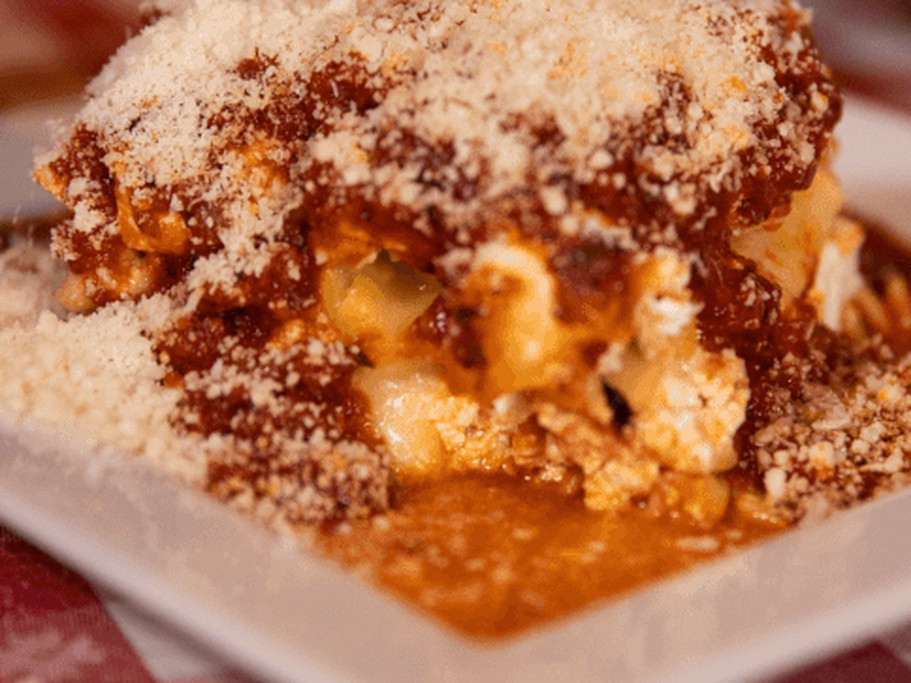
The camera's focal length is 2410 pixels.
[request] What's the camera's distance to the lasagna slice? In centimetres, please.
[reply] 38.4 cm.
